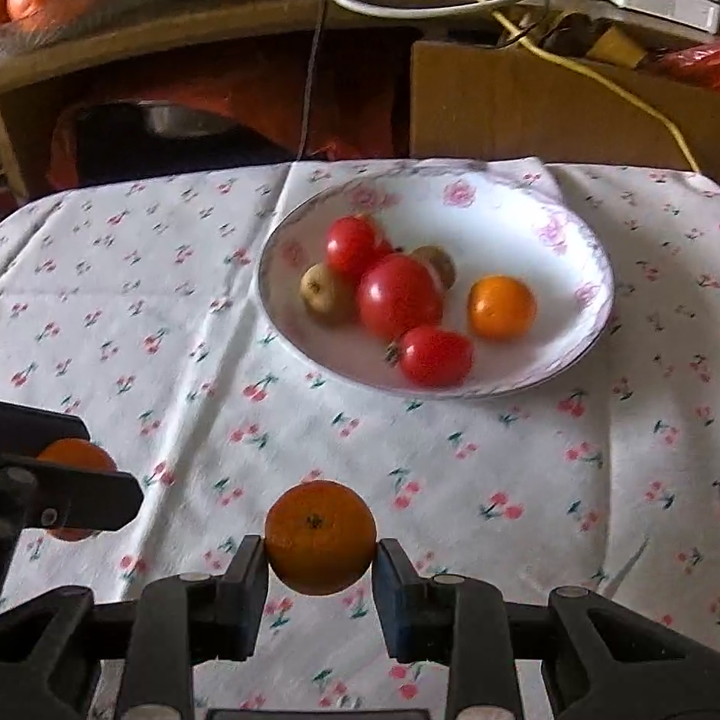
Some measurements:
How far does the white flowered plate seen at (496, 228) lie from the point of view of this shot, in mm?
That's 307 millimetres.

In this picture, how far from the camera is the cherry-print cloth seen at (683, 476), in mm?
About 207 millimetres from the camera.

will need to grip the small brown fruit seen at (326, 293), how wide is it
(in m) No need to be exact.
I'd say 0.03 metres.

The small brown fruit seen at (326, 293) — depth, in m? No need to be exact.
Estimated at 0.27 metres.

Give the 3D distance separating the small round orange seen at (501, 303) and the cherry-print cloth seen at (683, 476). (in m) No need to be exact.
Best guess: 0.11 metres.

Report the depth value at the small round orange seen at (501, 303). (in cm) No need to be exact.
It's roughly 25 centimetres from the lens.

